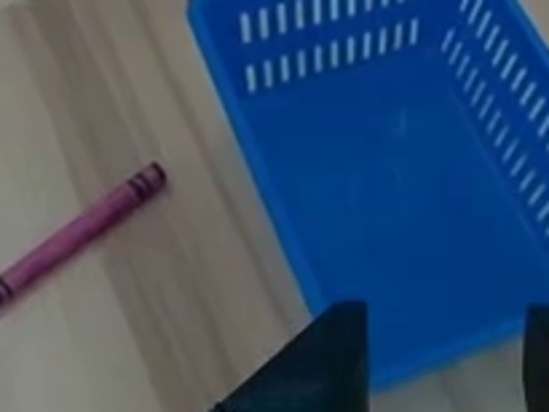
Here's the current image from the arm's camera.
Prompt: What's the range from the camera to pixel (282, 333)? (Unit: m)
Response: 0.309 m

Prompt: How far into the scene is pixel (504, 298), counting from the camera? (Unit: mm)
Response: 313 mm

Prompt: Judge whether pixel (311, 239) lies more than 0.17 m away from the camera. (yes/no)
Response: yes

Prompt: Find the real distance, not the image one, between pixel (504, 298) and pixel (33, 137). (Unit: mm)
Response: 188 mm

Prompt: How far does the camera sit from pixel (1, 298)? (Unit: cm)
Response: 31.2 cm

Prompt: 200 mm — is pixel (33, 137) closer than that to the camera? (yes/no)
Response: no

